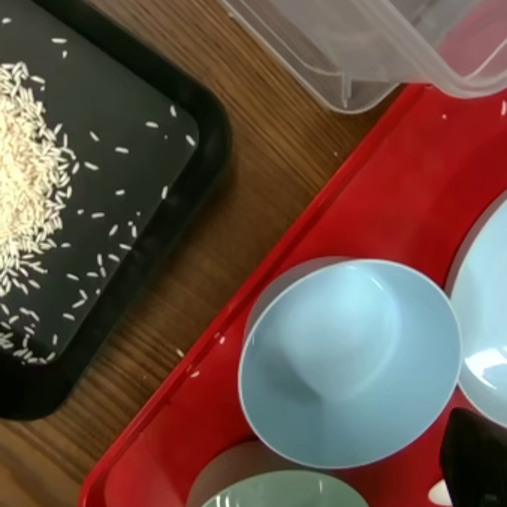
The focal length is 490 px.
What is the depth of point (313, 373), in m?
0.30
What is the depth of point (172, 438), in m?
0.30
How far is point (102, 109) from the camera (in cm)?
24.1
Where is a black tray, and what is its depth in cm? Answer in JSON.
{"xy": [114, 83], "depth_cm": 23.8}
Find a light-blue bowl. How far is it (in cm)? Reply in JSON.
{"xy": [350, 364], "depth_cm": 29.8}
